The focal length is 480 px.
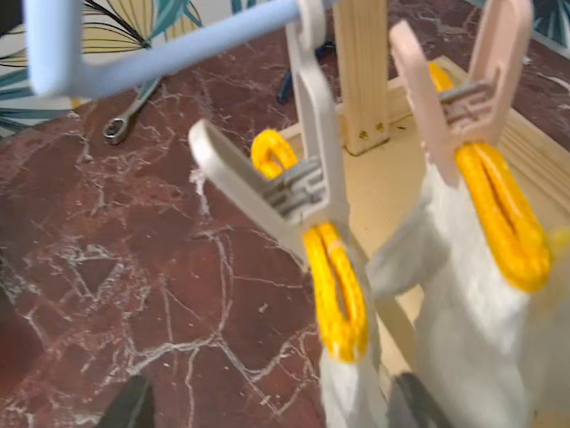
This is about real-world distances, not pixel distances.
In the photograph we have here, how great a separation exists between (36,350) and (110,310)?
0.07 metres

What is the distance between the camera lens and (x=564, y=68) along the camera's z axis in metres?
0.57

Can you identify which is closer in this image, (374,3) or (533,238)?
(533,238)

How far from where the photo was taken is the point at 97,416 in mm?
429

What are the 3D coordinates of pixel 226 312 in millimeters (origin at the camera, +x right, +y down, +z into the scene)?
(-55, 79, 463)

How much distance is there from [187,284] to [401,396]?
40.8 cm

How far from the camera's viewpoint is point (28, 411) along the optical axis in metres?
0.44

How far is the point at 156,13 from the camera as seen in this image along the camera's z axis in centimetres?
70.7

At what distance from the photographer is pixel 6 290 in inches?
20.14

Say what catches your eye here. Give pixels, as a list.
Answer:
- small wrench [124,121]

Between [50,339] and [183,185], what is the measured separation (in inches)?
7.60

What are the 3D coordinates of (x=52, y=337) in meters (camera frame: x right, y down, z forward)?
(-0.219, 0.104, 0.474)

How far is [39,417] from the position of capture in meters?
0.43

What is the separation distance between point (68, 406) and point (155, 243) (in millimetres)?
154

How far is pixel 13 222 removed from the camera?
22.23 inches

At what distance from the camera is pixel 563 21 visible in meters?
0.60

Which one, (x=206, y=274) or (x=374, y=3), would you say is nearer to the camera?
(x=374, y=3)
